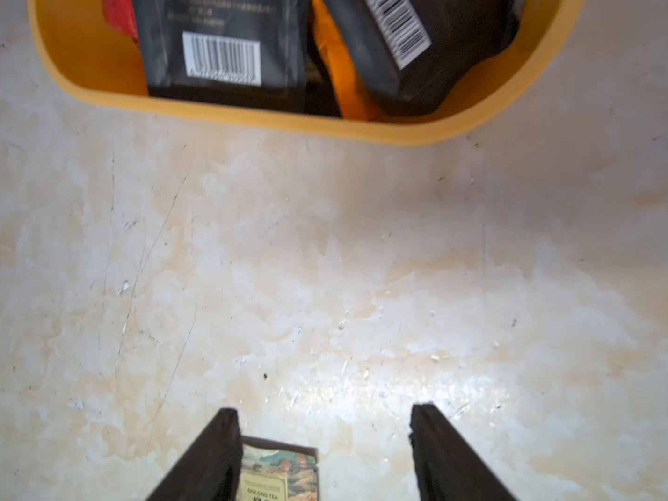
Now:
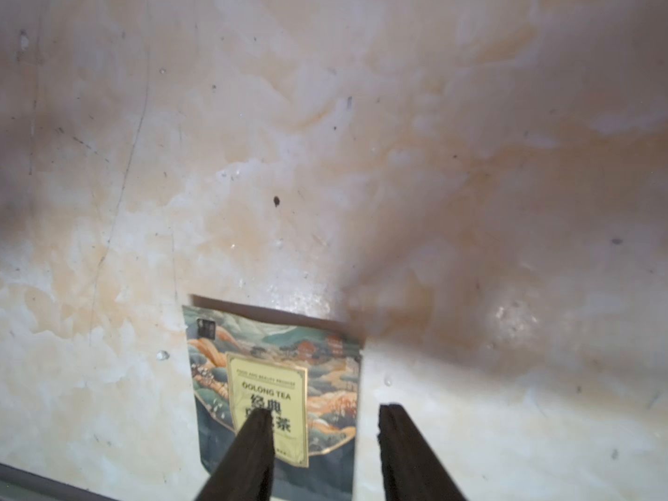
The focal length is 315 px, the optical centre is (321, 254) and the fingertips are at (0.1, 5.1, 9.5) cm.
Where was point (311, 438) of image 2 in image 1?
out of view
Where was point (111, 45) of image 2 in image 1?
[176, 292]
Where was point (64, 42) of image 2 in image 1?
[149, 288]
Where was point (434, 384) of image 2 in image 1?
[360, 485]
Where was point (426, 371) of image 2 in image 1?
[355, 477]
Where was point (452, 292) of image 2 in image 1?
[361, 429]
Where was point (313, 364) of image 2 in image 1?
[290, 474]
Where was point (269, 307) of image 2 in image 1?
[263, 437]
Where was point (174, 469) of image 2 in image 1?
out of view
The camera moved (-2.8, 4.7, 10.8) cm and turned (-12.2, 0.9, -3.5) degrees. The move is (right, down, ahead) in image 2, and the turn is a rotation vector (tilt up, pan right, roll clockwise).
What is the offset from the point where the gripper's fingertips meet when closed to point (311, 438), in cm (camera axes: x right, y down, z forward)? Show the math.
Match in image 1: out of view, so can't triangulate
Estimated depth ≈ 13.7 cm
Right of the camera ≈ -0.5 cm
Down from the camera ≈ 7.5 cm
From the fingertips = (right, down, depth) − fingertips = (-0.5, 7.5, 13.7) − (0.1, 5.1, 9.5) = (-0.6, 2.4, 4.2) cm
Would closing now pinch that exact spot? no
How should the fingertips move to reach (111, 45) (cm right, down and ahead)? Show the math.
Match in image 1: (176, 292)
Lens distortion: small, but non-square pixels can throw off triangulation
Estimated depth ≈ 12.5 cm
Right of the camera ≈ -8.4 cm
Down from the camera ≈ -7.8 cm
From the fingertips = (right, down, depth) − fingertips = (-8.4, -7.8, 12.5) − (0.1, 5.1, 9.5) = (-8.5, -12.9, 3.0) cm
Would closing now pinch that exact spot? no
